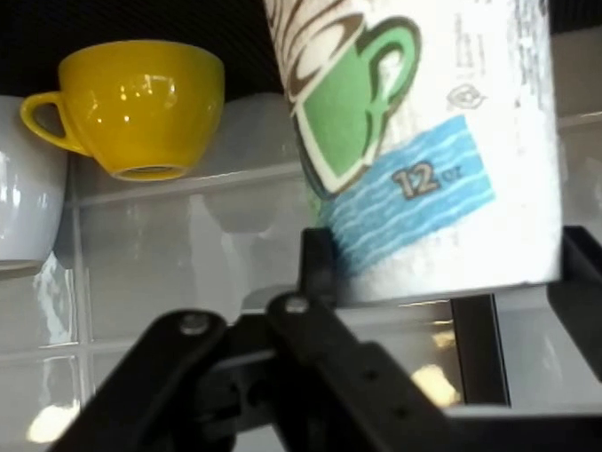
[request] If the yellow cup gets towed away from the middle of the image, which side goes last, left or right?
[reply] right
[request] If the robot shifts sideways to the camera's right, does it go away from or toward the yellow cup?
[reply] away from
